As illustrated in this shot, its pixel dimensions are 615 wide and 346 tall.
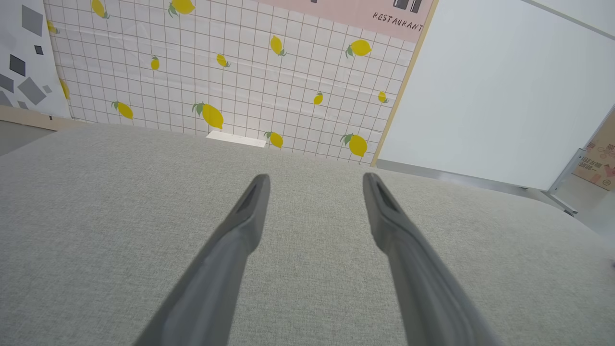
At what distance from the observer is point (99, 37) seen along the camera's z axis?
2.481 ft

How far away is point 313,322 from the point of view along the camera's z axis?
184 mm

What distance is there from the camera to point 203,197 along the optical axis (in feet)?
0.912

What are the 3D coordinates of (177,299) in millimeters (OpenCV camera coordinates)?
(-31, 33, 54)

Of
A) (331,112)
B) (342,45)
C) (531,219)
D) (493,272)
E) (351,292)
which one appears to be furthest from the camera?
(331,112)

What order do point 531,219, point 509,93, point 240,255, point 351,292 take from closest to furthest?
point 240,255, point 351,292, point 531,219, point 509,93

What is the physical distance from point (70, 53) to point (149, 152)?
828 mm

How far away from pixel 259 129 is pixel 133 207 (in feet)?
2.313

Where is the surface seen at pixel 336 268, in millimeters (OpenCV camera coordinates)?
(29, 105, 230)

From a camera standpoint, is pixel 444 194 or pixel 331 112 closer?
pixel 444 194

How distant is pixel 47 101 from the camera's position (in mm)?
870

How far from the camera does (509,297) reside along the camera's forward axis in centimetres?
24.1

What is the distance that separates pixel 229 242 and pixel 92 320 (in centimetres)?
17.4

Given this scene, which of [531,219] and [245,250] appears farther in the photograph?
[531,219]

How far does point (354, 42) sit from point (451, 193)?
58.4cm

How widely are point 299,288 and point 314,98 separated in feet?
2.452

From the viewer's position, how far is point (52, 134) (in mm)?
364

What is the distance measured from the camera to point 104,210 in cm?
23.4

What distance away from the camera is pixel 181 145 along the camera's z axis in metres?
0.382

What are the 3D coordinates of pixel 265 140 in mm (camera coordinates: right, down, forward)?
(-169, -94, 948)

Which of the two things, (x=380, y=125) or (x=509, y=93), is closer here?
(x=380, y=125)

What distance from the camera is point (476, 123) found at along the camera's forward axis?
42.18 inches

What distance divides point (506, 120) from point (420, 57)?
54.9 cm
